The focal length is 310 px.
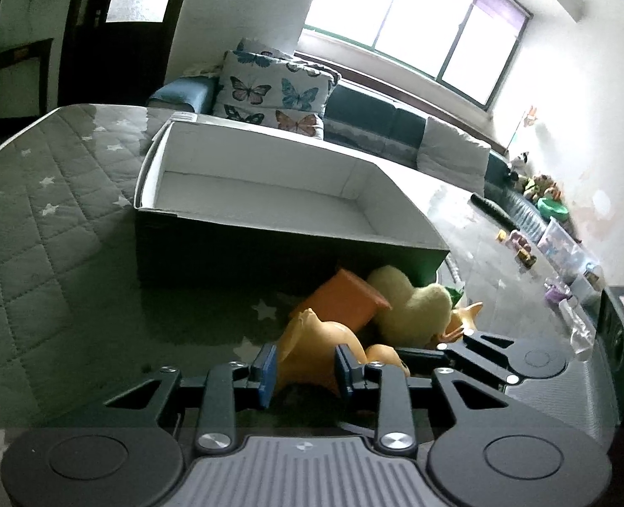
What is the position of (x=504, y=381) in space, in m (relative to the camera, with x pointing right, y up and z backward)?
(0.111, -0.071, -0.143)

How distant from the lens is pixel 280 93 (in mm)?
1488

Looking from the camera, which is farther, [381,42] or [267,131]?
[381,42]

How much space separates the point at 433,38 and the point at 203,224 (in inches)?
119.81

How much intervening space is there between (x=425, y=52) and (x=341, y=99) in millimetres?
1336

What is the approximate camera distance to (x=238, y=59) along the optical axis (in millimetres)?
1385

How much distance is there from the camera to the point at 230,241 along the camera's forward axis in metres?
0.206

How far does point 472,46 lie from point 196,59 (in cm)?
246.1

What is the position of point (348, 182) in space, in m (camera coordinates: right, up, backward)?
(0.050, 0.099, -0.429)

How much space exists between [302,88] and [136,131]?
51.03 inches

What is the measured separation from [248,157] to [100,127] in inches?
11.92

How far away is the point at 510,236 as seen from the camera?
0.631 meters

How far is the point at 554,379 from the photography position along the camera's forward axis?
13.0 cm

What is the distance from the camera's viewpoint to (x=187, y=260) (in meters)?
0.209

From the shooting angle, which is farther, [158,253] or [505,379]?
[158,253]

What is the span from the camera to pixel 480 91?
2.512 meters

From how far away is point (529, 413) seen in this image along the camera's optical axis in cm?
5.9

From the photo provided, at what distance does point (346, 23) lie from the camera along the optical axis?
2.112 metres

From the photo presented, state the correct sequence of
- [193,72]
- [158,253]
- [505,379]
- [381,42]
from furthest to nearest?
[381,42], [193,72], [158,253], [505,379]

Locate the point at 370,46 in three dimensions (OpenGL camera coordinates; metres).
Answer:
(0.508, 1.806, -2.244)

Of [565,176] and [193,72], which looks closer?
[193,72]

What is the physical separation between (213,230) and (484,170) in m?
2.321

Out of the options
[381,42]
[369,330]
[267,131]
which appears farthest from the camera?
[381,42]
